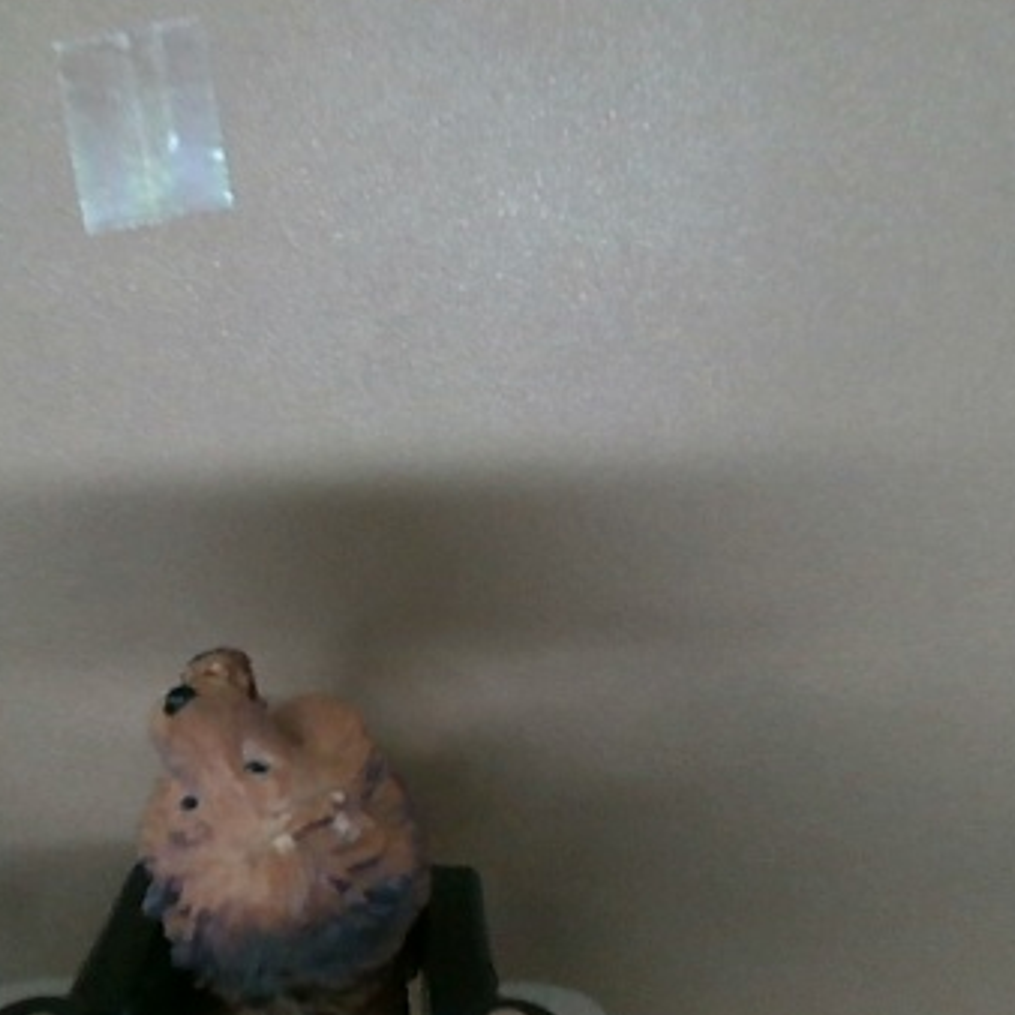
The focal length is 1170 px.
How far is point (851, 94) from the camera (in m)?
0.17
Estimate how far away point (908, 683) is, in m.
0.18
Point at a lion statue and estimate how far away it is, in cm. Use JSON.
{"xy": [277, 860], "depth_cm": 12.5}
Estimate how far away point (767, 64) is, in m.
0.17
